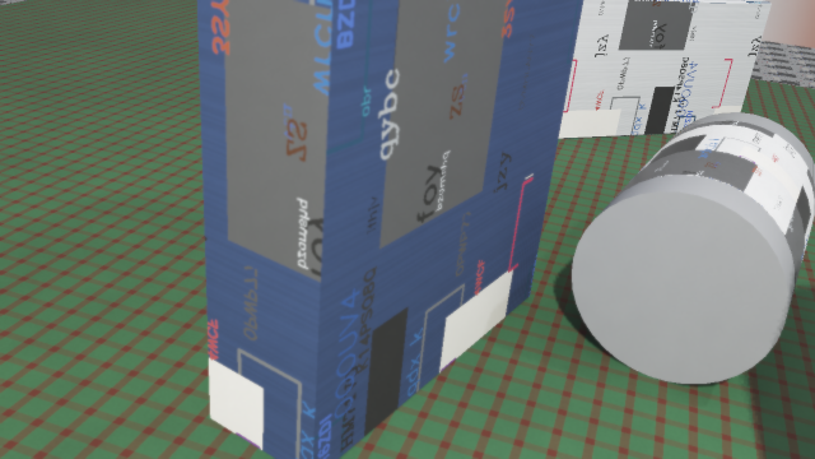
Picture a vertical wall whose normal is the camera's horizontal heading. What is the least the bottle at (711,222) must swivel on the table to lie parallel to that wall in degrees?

Approx. 59°.

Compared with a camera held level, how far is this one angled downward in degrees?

Approx. 26°.

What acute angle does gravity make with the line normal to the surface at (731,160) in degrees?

Approx. 5°.

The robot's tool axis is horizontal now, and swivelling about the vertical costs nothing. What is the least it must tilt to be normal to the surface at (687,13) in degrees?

Approx. 0°.

